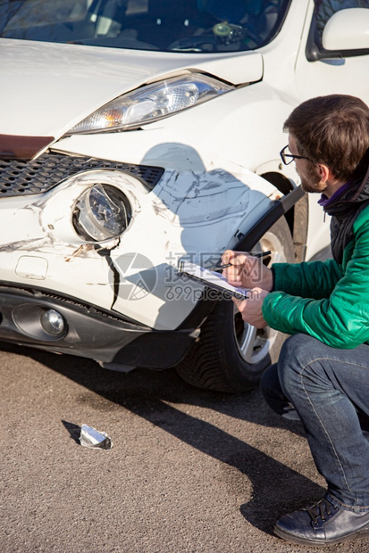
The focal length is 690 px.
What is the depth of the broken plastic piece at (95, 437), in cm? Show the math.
Opposite edges: (79, 433), (111, 447)
Real size ≈ 13.7 cm
Size in pixels = √((111 - 79)² + (447 - 433)²) = 35 px
Distance = focal length · real size / size in pixels = 690 · 13.7 / 35 = 270.1 cm
